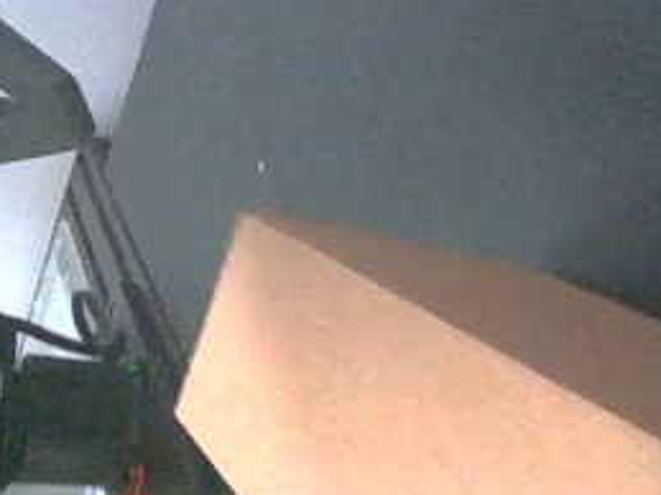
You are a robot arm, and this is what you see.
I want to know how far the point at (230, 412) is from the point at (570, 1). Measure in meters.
0.157m
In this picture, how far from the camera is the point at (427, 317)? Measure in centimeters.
15.6cm
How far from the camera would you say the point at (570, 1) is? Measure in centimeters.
28.3cm
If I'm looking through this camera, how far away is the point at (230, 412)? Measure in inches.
8.3in
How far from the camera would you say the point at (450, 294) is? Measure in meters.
0.180m
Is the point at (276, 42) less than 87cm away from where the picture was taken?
Yes
